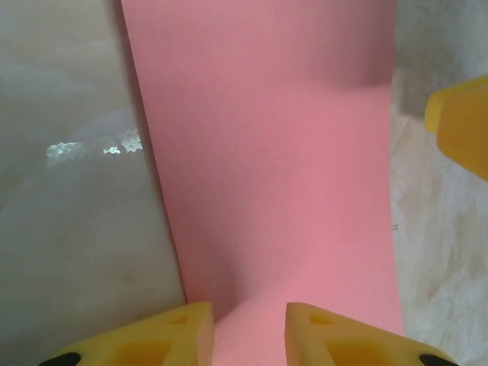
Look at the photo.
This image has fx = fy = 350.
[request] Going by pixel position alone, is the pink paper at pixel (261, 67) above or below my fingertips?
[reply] Above.
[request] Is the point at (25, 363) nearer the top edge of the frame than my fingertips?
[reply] No.
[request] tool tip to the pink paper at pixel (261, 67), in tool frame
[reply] Right by 0.003m, up by 0.060m, forward by 0.034m.
